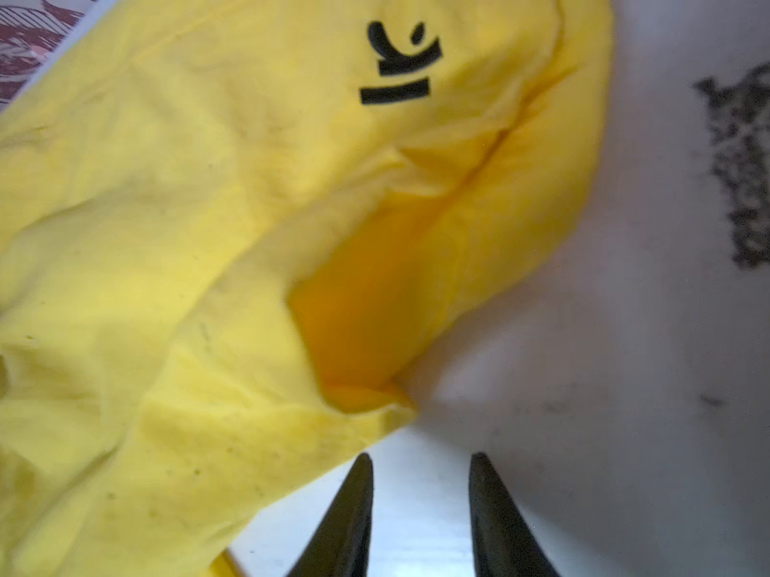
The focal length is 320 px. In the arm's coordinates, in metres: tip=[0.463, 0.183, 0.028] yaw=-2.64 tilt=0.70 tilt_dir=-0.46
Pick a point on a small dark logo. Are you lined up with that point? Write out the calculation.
Small dark logo: pixel (395, 65)
Spot straight below the gripper: (434, 452)
Error right in the picture ≈ -0.010 m
Error up in the picture ≈ 0.123 m
Picture right, in the arm's axes = (cos(yaw), sin(yaw)) = (cos(-2.64), sin(-2.64)) = (-0.877, -0.481)
Picture up, in the arm's axes = (-sin(yaw), cos(yaw)) = (0.481, -0.877)
Move = error right * picture right + error up * picture up = -0.010 * (-0.877, -0.481) + 0.123 * (0.481, -0.877) = (0.068, -0.103) m
Goal = tip + move = (0.463, 0.183) + (0.068, -0.103) = (0.531, 0.080) m
Length of the move = sqrt(0.068^2 + (-0.103)^2) = 0.123 m
Lined up (within 0.02 m)? 0.123 >= 0.02, so no
